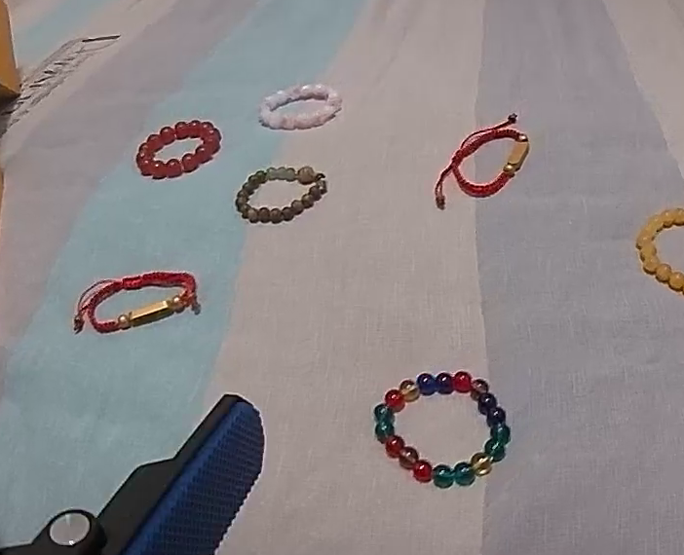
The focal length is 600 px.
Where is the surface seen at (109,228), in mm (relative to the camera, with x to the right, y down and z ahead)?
(-176, -33, 426)

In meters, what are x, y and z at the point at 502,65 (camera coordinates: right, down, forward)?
(0.143, -0.198, 0.519)

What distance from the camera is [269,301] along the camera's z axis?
1.171ft

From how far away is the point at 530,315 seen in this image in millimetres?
320

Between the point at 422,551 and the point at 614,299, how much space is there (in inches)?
7.09

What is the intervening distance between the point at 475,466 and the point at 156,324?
0.206m

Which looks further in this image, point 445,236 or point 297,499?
point 445,236

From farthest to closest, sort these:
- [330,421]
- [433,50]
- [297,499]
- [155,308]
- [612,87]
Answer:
[433,50]
[612,87]
[155,308]
[330,421]
[297,499]

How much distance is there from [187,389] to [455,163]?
23.6 centimetres

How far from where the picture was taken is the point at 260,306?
13.96 inches

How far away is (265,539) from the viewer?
0.860 ft

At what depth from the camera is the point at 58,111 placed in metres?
0.586

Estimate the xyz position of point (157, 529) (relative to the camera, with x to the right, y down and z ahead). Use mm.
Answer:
(-29, 36, 80)

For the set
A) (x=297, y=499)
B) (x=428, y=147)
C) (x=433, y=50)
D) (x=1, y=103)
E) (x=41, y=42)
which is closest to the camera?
(x=297, y=499)

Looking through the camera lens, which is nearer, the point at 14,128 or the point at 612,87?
the point at 612,87

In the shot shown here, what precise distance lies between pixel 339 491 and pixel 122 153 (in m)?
0.358

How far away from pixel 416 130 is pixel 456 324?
18.8 centimetres

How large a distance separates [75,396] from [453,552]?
0.229 metres

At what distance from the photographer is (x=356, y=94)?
19.99 inches

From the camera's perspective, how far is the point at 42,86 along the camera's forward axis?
0.651m

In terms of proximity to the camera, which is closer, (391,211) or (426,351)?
(426,351)

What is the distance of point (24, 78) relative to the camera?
26.84 inches

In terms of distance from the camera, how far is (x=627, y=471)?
25.0 centimetres
